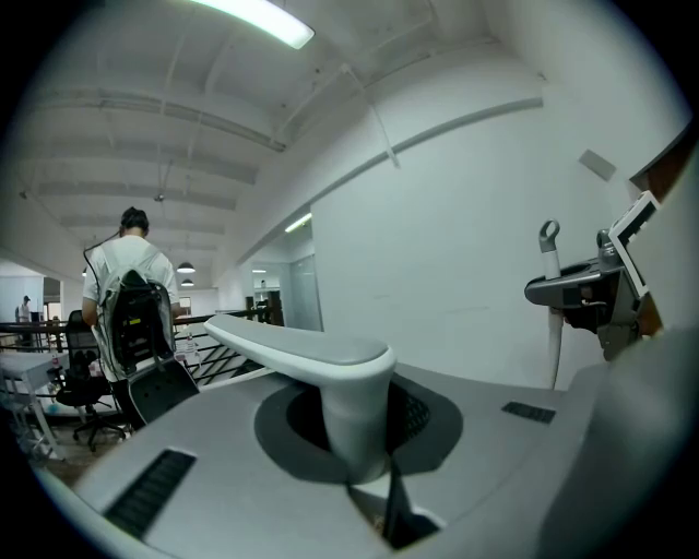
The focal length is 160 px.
how far away is pixel [340, 221] from the camera in this shot
[centimetres] Digits only.
Answer: 147.1
What's the distance to pixel [275, 286] from the camera position, in centimetres? Digits only.
Answer: 523.8
Given pixel [421, 245] and pixel [386, 332], return the one closer to the camera.
Answer: pixel [421, 245]
Of pixel [471, 219] and pixel [307, 325], which lies nearer to the camera?
Answer: pixel [471, 219]
need distance pixel [275, 286] to pixel [472, 154]
[centimetres] Digits only.
Answer: 566.7
